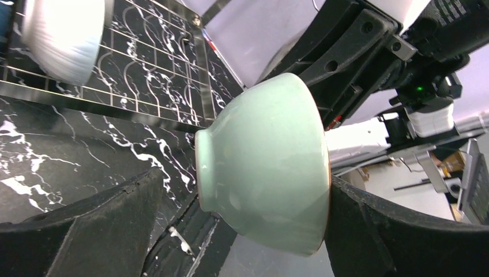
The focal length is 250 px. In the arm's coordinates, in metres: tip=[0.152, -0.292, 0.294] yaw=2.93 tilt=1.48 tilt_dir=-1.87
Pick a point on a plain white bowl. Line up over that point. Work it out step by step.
Plain white bowl: at (63, 22)
Going straight down, the gripper lands at: (236, 170)
Offset right in the picture: about -0.115 m
Offset up in the picture: about 0.177 m
Picture right, in the arm's axes = (cos(yaw), sin(yaw)) = (cos(2.93), sin(2.93)) = (-0.978, 0.210)
Picture up, in the arm's axes = (-sin(yaw), cos(yaw)) = (-0.210, -0.978)
Move = offset right * picture right + offset up * picture up = -0.115 * (-0.978, 0.210) + 0.177 * (-0.210, -0.978) = (0.075, -0.197) m
Target = tip + move = (0.152, -0.292) + (0.075, -0.197) = (0.227, -0.489) m
Distance to move = sqrt(0.075^2 + (-0.197)^2) = 0.211 m
Already lined up (within 0.02 m)? 0.211 >= 0.02, so no
